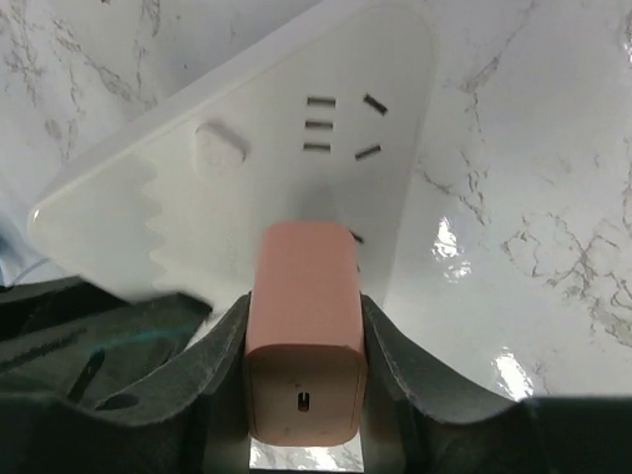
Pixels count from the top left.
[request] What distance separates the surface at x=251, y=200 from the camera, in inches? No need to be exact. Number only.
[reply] 6
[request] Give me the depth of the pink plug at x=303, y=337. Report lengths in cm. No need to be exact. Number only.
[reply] 10
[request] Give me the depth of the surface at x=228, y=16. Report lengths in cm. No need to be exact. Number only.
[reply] 20
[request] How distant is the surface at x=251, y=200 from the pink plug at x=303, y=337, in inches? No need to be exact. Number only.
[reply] 2
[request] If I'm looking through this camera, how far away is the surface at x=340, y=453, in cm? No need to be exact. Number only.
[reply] 32
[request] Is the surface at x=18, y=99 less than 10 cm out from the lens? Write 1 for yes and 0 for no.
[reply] 0
